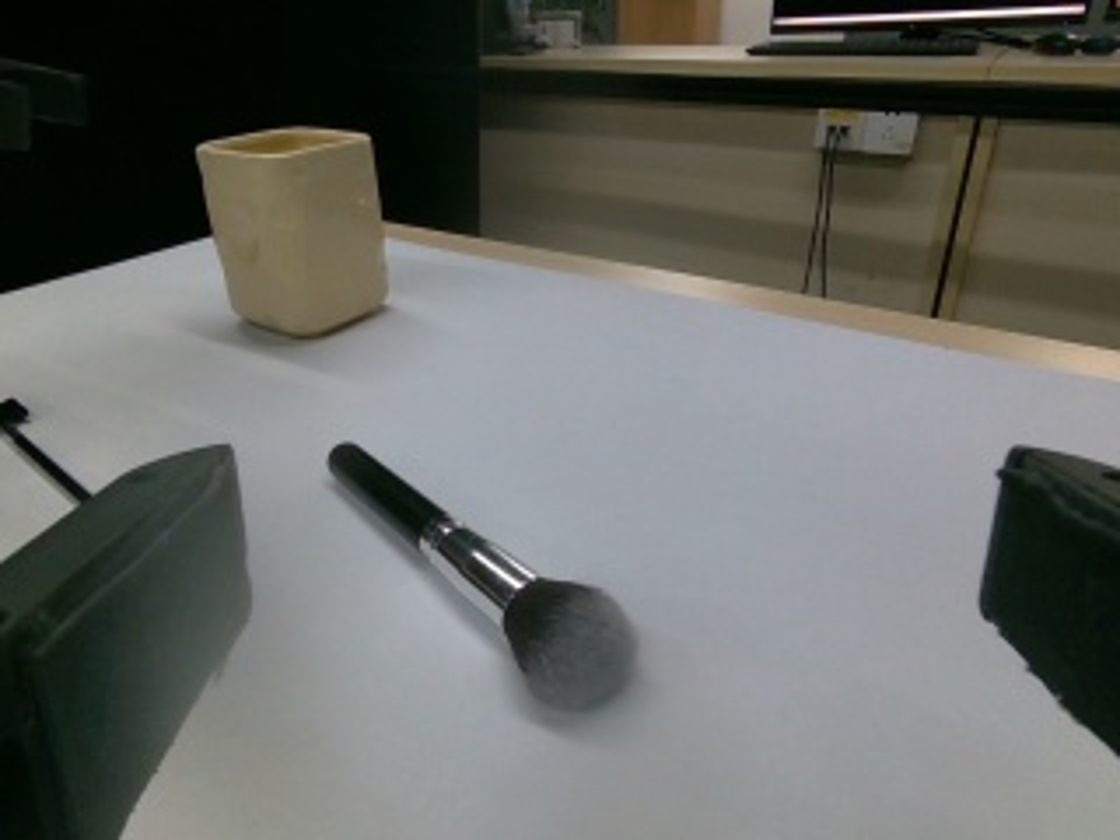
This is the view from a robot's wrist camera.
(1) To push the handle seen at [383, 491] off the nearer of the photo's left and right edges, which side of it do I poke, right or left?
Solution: Right.
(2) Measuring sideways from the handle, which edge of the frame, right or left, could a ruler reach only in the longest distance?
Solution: Right.
